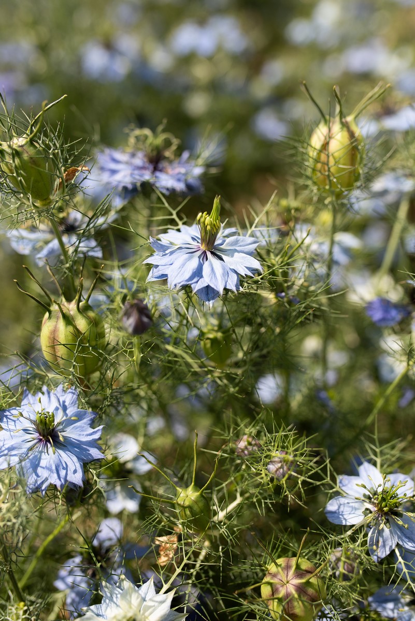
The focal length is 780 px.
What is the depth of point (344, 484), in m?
0.270
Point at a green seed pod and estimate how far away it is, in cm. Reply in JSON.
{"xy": [336, 154], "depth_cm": 28.2}
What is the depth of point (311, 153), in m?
0.296
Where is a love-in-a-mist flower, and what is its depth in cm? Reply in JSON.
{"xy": [203, 257], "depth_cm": 25.4}
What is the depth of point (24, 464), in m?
0.244
